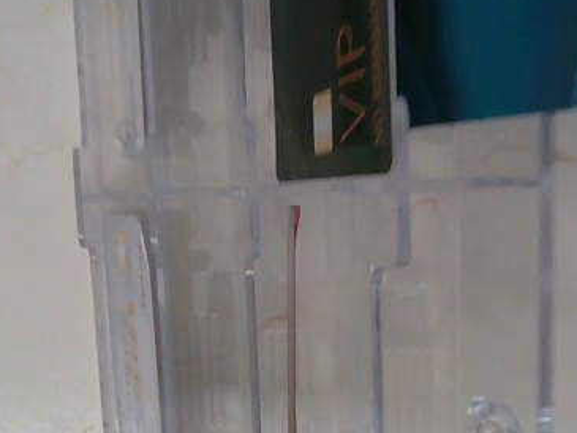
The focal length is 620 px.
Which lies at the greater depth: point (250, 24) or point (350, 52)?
point (250, 24)
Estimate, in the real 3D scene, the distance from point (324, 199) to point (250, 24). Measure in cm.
about 5.6 cm
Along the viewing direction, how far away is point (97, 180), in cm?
about 19.2 cm
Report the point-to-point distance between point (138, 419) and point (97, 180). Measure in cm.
about 7.7 cm
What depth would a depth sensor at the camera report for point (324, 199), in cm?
about 19.0 cm
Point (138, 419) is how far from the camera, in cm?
about 19.5 cm
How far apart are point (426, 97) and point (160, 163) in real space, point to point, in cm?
about 10.3 cm
